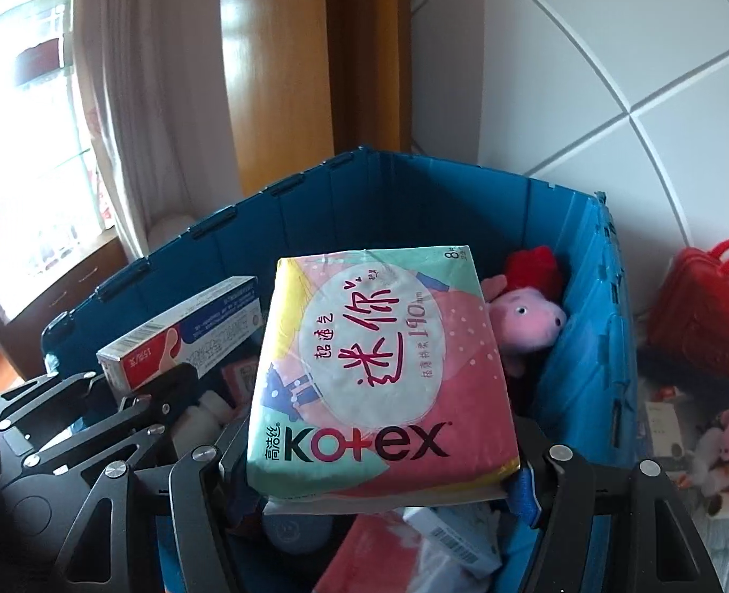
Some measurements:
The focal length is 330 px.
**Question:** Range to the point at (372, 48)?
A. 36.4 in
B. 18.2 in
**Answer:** B. 18.2 in

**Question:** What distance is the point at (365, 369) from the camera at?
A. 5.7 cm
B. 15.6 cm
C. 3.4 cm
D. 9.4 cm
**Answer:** D. 9.4 cm

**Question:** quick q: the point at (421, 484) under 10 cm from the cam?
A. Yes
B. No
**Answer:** A. Yes

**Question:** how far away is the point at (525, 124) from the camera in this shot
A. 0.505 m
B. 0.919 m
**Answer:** A. 0.505 m

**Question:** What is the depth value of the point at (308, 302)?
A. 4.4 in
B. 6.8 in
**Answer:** A. 4.4 in

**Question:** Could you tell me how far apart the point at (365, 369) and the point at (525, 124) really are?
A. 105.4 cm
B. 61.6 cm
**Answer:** B. 61.6 cm

